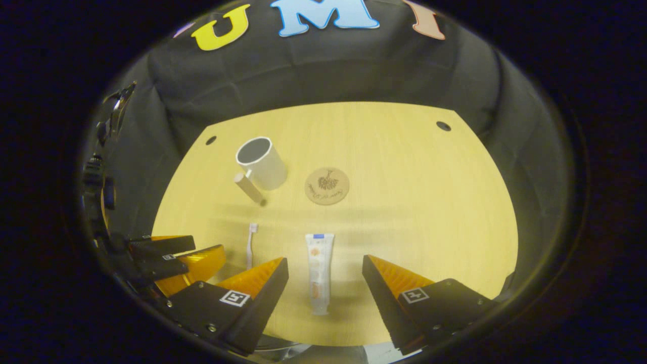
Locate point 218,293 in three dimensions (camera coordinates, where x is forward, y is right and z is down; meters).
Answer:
(0.066, -0.058, 0.063)

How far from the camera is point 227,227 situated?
0.31 metres

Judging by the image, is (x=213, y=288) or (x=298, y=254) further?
(x=298, y=254)

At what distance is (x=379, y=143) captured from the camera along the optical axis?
371 mm

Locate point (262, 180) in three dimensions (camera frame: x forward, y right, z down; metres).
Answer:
(0.307, -0.108, -0.039)

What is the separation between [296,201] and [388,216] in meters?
0.17

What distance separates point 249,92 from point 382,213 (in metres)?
0.70

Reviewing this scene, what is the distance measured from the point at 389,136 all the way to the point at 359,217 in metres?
0.27

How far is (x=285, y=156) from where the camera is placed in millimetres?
396

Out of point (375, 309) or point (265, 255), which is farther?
point (265, 255)

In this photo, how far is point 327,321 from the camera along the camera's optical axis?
19.1 centimetres

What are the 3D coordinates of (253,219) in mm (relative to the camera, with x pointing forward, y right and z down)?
(313, -130, 49)

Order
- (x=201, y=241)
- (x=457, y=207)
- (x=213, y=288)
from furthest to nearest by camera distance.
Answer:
(x=201, y=241)
(x=457, y=207)
(x=213, y=288)

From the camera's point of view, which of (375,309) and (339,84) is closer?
(375,309)

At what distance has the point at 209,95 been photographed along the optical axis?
50.6cm

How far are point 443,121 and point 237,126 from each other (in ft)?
2.54

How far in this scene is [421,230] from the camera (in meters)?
0.24

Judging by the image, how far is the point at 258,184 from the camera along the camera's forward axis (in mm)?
323

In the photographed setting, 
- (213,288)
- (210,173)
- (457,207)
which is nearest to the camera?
(213,288)

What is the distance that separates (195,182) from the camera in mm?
412

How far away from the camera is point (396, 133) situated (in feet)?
1.27

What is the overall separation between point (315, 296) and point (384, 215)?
19.1 centimetres

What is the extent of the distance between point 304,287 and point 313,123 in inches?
19.04
